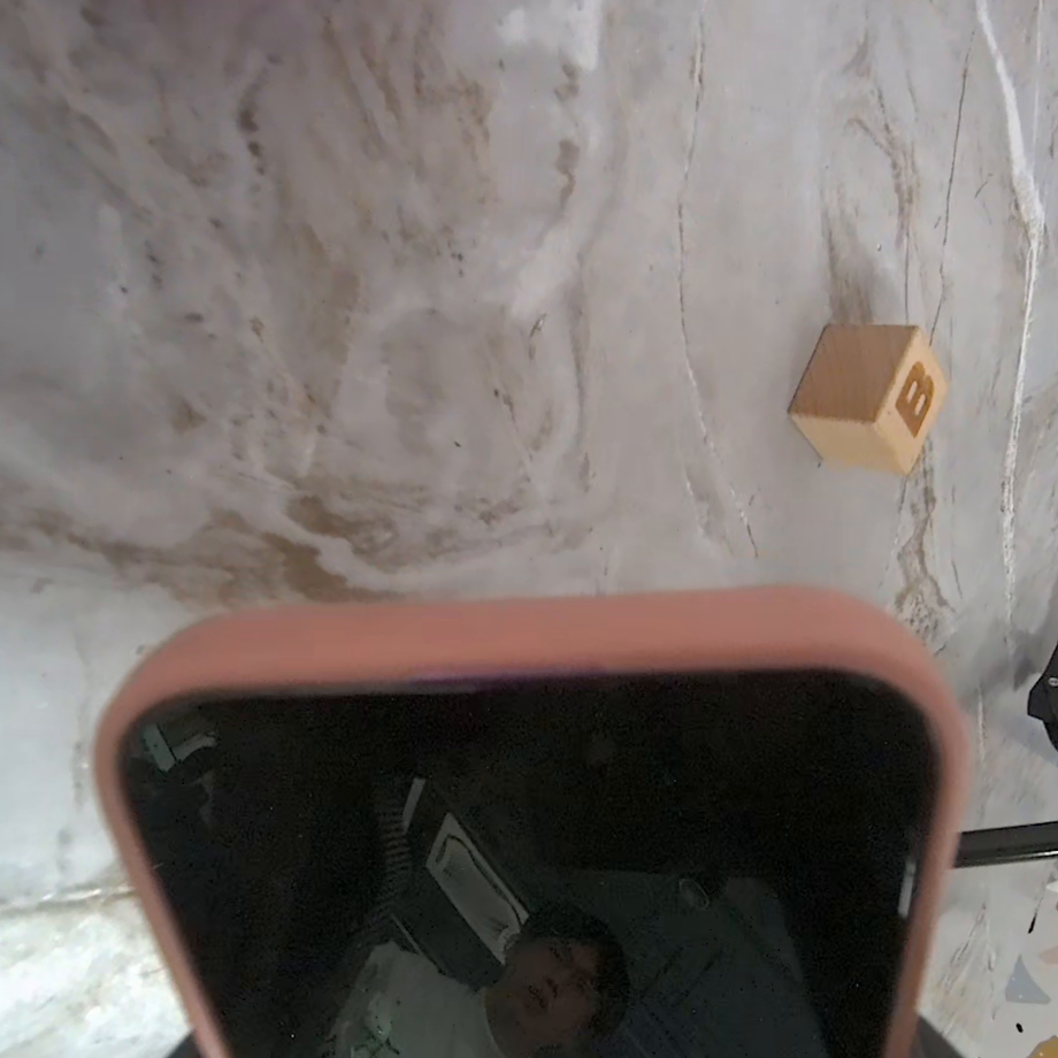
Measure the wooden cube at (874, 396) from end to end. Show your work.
Actual size ≈ 4.0 cm
Edge pixels: (805, 368), (933, 420)
Size in pixels = √((933 − 805)² + (420 − 368)²) = 138 px
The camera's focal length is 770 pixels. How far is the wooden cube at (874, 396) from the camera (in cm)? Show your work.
Depth = focal length × actual size ÷ size in pixels = 770 × 4.0 ÷ 138 = 22.3 cm
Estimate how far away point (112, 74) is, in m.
0.112
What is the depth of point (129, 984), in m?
0.151
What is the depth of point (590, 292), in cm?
17.6
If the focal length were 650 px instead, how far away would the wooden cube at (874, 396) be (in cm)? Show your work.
Depth = focal length × actual size ÷ size in pixels = 650 × 4.0 ÷ 138 = 18.8 cm
